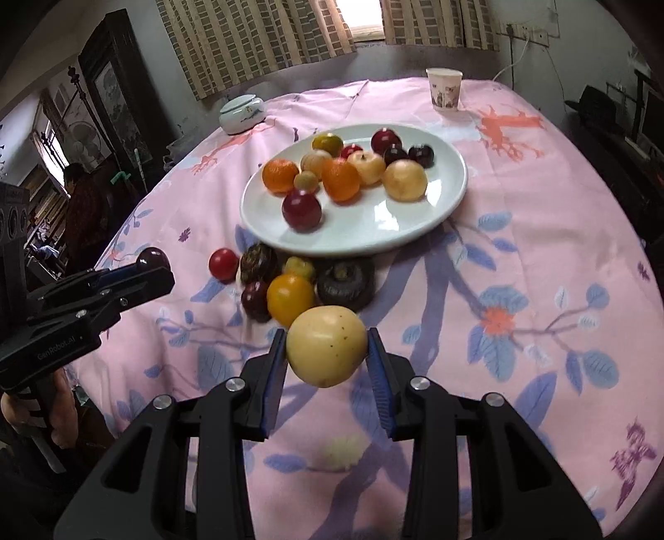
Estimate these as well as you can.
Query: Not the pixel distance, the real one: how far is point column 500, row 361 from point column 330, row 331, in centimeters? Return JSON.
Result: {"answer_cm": 12.5}
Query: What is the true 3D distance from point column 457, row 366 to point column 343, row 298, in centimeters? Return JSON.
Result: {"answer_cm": 9.4}
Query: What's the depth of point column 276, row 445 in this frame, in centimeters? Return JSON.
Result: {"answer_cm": 13.8}
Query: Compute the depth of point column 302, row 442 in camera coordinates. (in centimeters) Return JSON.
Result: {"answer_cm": 13.8}
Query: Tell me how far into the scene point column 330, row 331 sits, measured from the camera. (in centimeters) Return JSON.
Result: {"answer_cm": 10.3}
